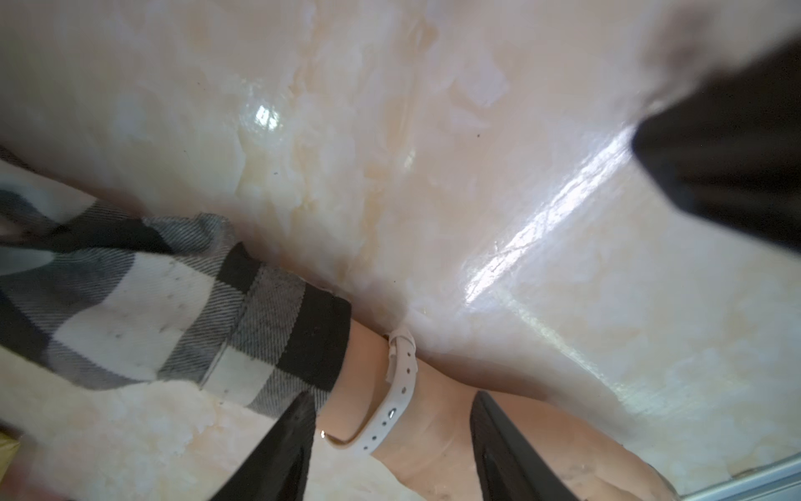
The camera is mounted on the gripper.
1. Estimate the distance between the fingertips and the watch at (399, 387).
I estimate 2.3 cm.
